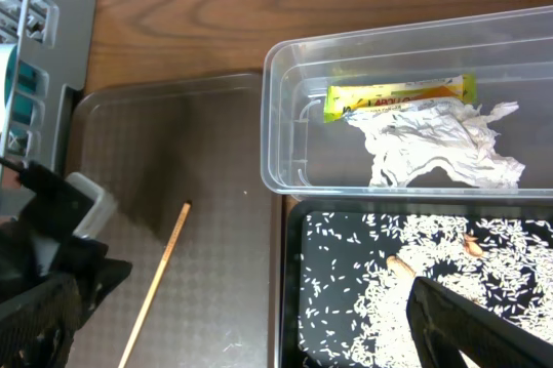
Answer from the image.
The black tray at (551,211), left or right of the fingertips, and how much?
Right 27.3 centimeters
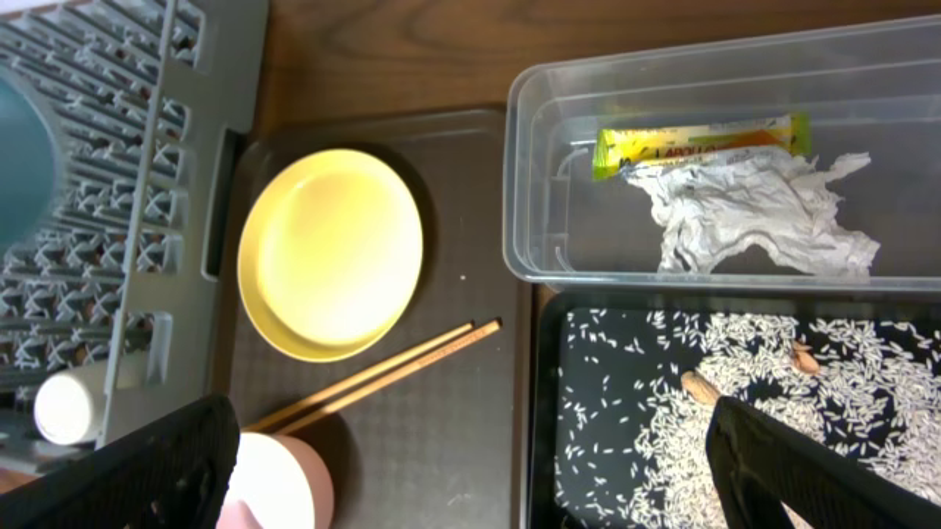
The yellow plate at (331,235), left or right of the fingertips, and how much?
Left 12.4 centimeters
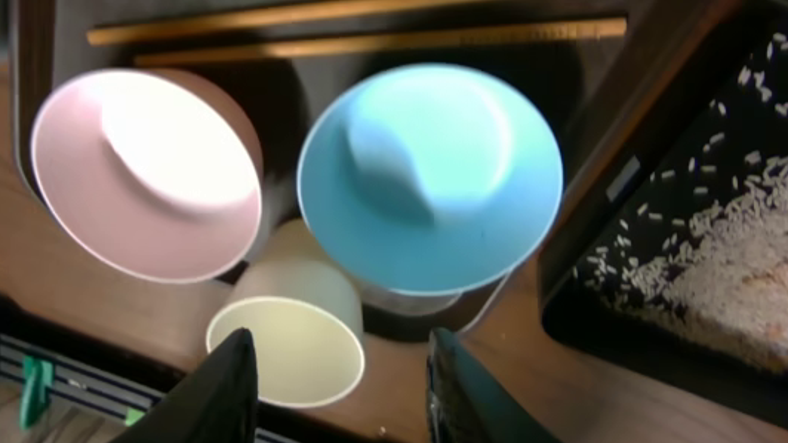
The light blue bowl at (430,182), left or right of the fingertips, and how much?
Right 5.2 centimeters
